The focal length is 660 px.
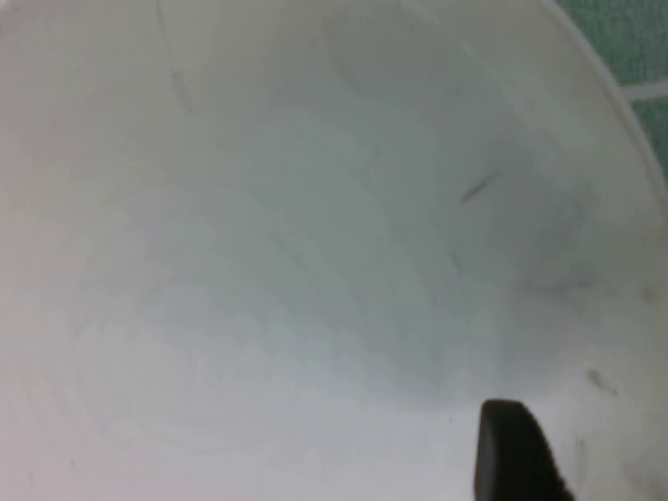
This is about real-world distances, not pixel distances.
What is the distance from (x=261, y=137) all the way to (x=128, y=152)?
33 mm

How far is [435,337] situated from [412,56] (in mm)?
64

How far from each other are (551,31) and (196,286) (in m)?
0.10

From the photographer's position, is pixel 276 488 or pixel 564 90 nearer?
pixel 564 90

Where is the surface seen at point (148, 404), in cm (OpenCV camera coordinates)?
(-4.8, 4.0, 17.1)

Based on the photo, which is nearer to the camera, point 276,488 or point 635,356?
point 635,356

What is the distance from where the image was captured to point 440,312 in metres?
0.15

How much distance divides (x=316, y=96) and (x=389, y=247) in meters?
0.04

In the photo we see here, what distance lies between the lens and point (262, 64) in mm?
149

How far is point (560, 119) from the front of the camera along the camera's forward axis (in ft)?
0.46

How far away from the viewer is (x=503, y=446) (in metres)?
0.10

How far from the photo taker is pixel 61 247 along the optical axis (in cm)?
16.6

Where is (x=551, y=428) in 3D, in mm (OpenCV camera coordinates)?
(50, 41, 154)

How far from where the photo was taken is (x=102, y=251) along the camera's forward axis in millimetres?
164

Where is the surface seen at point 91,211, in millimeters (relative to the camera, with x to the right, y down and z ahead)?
(-59, -9, 162)

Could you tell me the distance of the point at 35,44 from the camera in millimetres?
153

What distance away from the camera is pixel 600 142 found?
0.14 meters

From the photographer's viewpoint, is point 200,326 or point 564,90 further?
point 200,326

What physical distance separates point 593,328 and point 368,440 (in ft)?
0.20

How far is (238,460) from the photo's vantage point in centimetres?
17.1

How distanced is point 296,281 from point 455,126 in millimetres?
51
